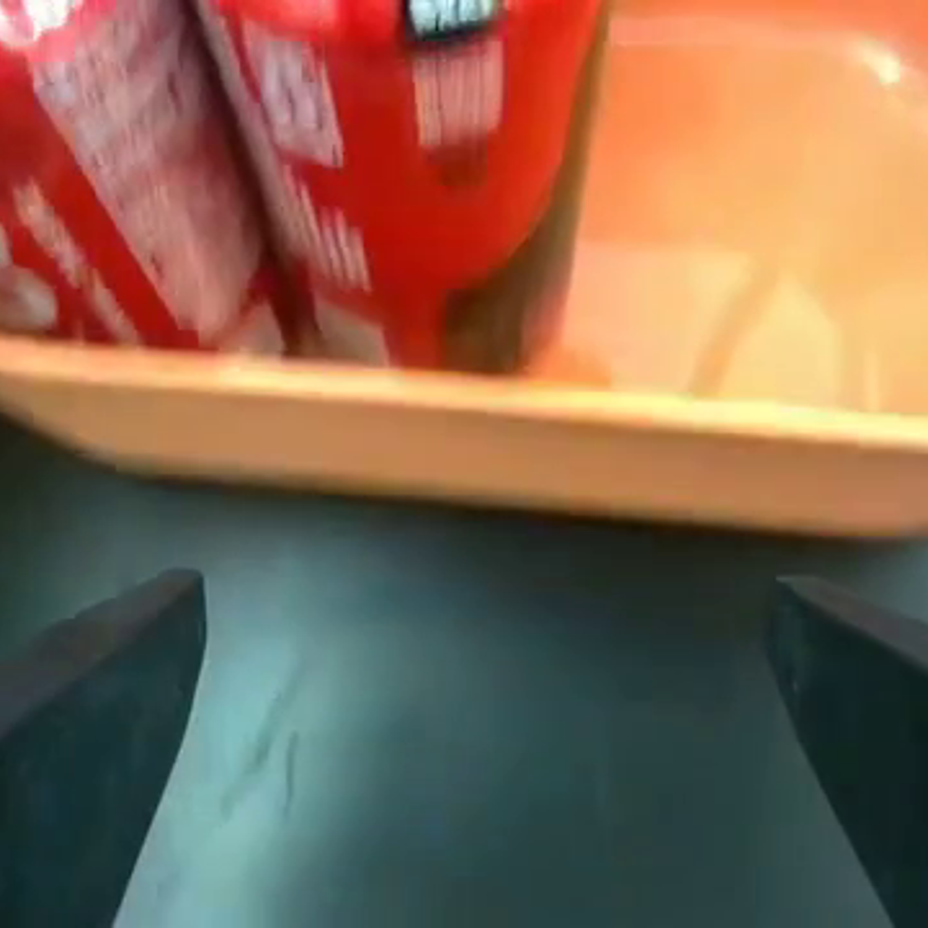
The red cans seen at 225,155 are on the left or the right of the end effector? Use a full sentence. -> To line up with the red cans seen at 225,155, the gripper must shift left.
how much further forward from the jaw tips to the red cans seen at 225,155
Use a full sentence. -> Along where the gripper points, the separation between its tips and the red cans seen at 225,155 is 2.4 inches.
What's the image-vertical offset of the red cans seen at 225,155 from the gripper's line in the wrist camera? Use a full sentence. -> The up/down offset of the red cans seen at 225,155 from the tool axis, in the end effector's frame, is 2.3 inches up.
